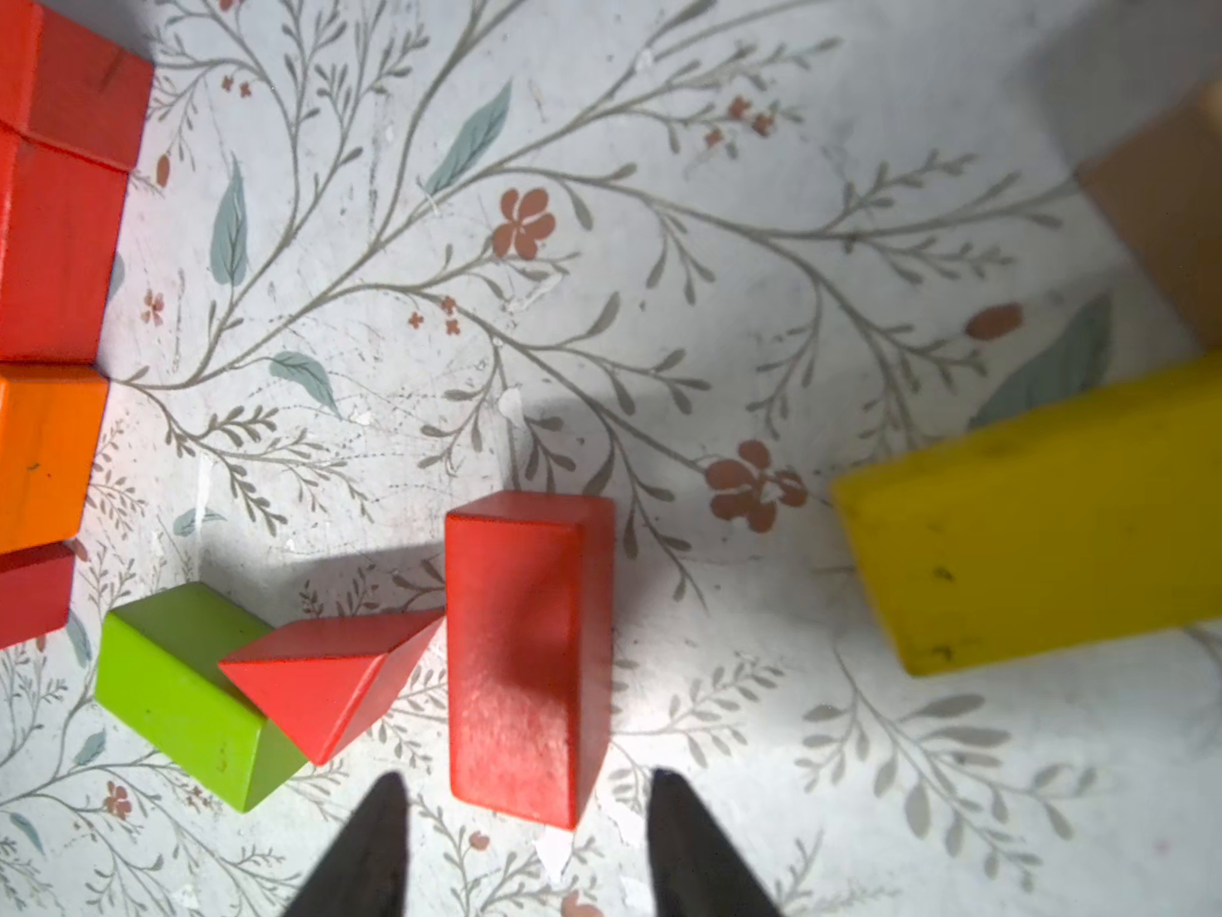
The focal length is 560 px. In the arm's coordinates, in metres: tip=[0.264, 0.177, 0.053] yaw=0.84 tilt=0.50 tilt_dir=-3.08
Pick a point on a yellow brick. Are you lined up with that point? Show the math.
Yellow brick: pixel (1091, 499)
Going straight down, the gripper lands at: (569, 754)
Error right in the image ≈ 0.077 m
Error up in the image ≈ 0.052 m
Image right, in the arm's axes = (cos(yaw), sin(yaw)) = (cos(0.84), sin(0.84)) = (0.667, 0.745)
Image up, in the arm's axes = (-sin(yaw), cos(yaw)) = (-0.745, 0.667)
Move = error right × image right + error up × image up = 0.077 × (0.667, 0.745) + 0.052 × (-0.745, 0.667) = (0.013, 0.092) m
New position = tip + move = (0.264, 0.177) + (0.013, 0.092) = (0.277, 0.269) m
Distance to move = √(0.013² + 0.092²) = 0.093 m
Lined up (within 0.02 m)? 0.093 ≥ 0.02, so no
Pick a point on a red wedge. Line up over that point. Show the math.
Red wedge: pixel (324, 682)
Going straight down, the gripper lands at: (569, 754)
Error right in the image ≈ -0.061 m
Error up in the image ≈ 0.003 m
Image right, in the arm's axes = (cos(yaw), sin(yaw)) = (cos(0.84), sin(0.84)) = (0.667, 0.745)
Image up, in the arm's axes = (-sin(yaw), cos(yaw)) = (-0.745, 0.667)
Move = error right × image right + error up × image up = -0.061 × (0.667, 0.745) + 0.003 × (-0.745, 0.667) = (-0.043, -0.043) m
New position = tip + move = (0.264, 0.177) + (-0.043, -0.043) = (0.221, 0.134) m
Distance to move = √((-0.043)² + (-0.043)²) = 0.061 m
Lined up before the move (within 0.02 m)? 0.061 ≥ 0.02, so no
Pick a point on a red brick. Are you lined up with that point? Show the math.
Red brick: pixel (524, 655)
Going straight down, the gripper lands at: (569, 754)
Error right in the image ≈ -0.009 m
Error up in the image ≈ 0.017 m
Image right, in the arm's axes = (cos(yaw), sin(yaw)) = (cos(0.84), sin(0.84)) = (0.667, 0.745)
Image up, in the arm's axes = (-sin(yaw), cos(yaw)) = (-0.745, 0.667)
Move = error right × image right + error up × image up = -0.009 × (0.667, 0.745) + 0.017 × (-0.745, 0.667) = (-0.019, 0.005) m
New position = tip + move = (0.264, 0.177) + (-0.019, 0.005) = (0.245, 0.182) m
Distance to move = √((-0.019)² + 0.005²) = 0.01965 m
Lined up (within 0.02 m)? 0.01965 < 0.02, so yes
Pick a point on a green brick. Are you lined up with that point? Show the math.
Green brick: pixel (179, 689)
Going straight down, the gripper lands at: (569, 754)
Error right in the image ≈ -0.109 m
Error up in the image ≈ -0.008 m (measured in the arm's xy plane; from this camera angle, the point appears above the landing spot)
Image right, in the arm's axes = (cos(yaw), sin(yaw)) = (cos(0.84), sin(0.84)) = (0.667, 0.745)
Image up, in the arm's axes = (-sin(yaw), cos(yaw)) = (-0.745, 0.667)
Move = error right × image right + error up × image up = -0.109 × (0.667, 0.745) + (-0.008) × (-0.745, 0.667) = (-0.067, -0.087) m
New position = tip + move = (0.264, 0.177) + (-0.067, -0.087) = (0.197, 0.090) m
Distance to move = √((-0.067)² + (-0.087)²) = 0.110 m
Lined up (within 0.02 m)? 0.110 ≥ 0.02, so no
